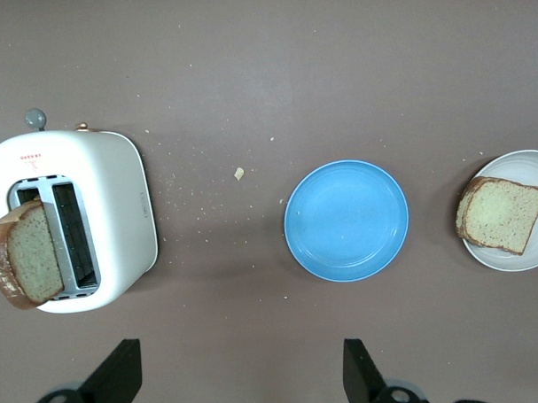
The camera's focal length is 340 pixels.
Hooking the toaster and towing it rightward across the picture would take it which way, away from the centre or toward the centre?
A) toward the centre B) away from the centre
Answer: A) toward the centre
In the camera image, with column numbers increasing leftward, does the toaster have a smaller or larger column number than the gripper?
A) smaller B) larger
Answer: B) larger
